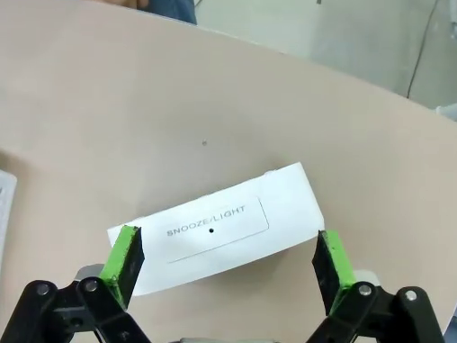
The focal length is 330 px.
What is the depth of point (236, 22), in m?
1.156
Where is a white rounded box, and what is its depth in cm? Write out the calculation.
Pixel: (218, 230)
Endpoints: (206, 195), (232, 268)
Apparent span = √((232 - 206)² + (268 - 195)²) = 77 px
True span ≈ 4.6 cm
Depth = focal length · true span / apparent span = 330 · 4.6 / 77 = 19.7 cm
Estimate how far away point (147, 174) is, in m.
0.261
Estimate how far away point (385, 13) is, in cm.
114.7
